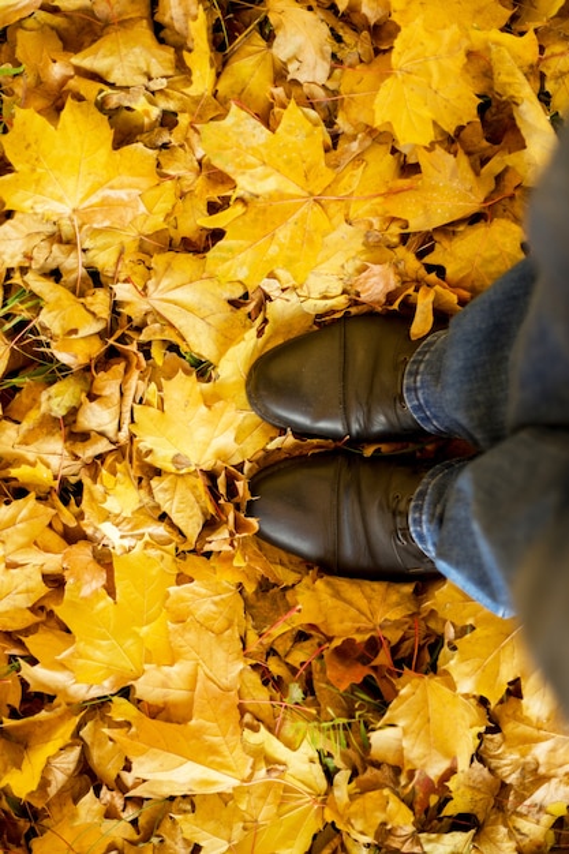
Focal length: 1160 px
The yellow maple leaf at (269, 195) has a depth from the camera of 1.014 m.
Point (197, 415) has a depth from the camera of 1.021 m.
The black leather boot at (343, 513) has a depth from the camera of 1.071 m.
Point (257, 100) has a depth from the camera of 1.039 m.
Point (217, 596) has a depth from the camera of 1.059 m.
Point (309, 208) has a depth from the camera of 1.019 m.
